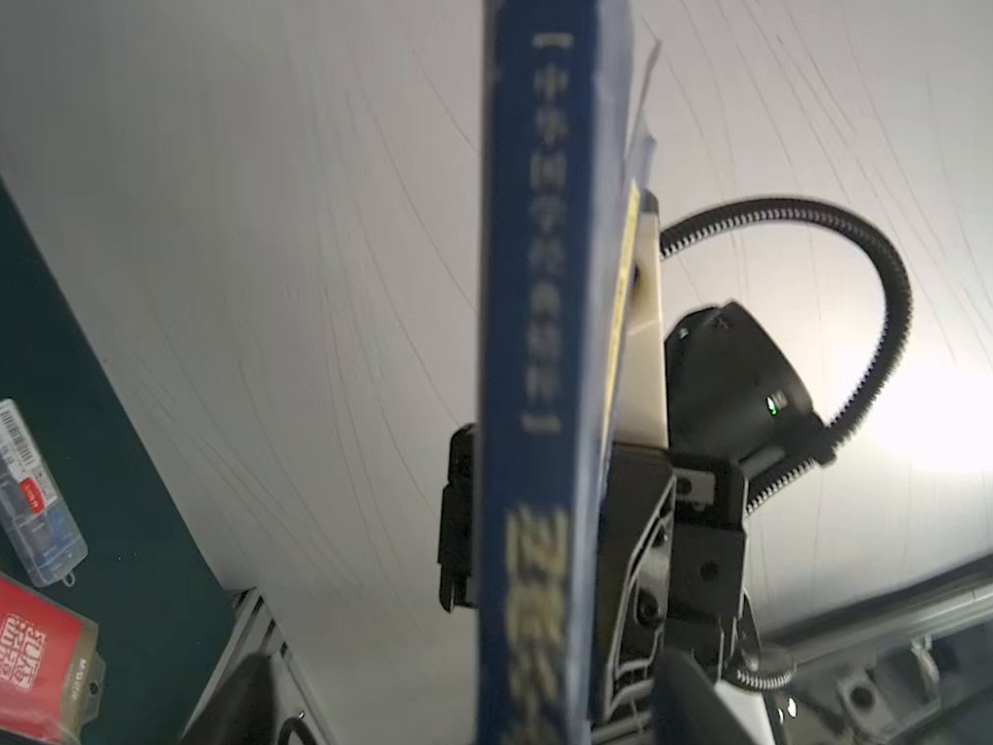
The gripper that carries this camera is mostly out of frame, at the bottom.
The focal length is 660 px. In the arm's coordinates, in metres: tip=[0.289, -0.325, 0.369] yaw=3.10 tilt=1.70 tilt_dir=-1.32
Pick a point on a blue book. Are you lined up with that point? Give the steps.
Blue book: at (564, 179)
Spot straight below the gripper: left of the image
Error right in the image ≈ -0.058 m, ignoring height (the point only appears right of the landing spot because of the viewpoint)
Error up in the image ≈ -0.024 m
Image right, in the arm's axes = (cos(yaw), sin(yaw)) = (cos(3.10), sin(3.10)) = (-0.999, 0.042)
Image up, in the arm's axes = (-sin(yaw), cos(yaw)) = (-0.042, -0.999)
Move = error right × image right + error up × image up = -0.058 × (-0.999, 0.042) + (-0.024) × (-0.042, -0.999) = (0.059, 0.022) m
Goal = tip + move = (0.289, -0.325) + (0.059, 0.022) = (0.348, -0.303) m
Distance to move = √(0.059² + 0.022²) = 0.063 m
Lined up (within 0.02 m)? 0.063 ≥ 0.02, so no
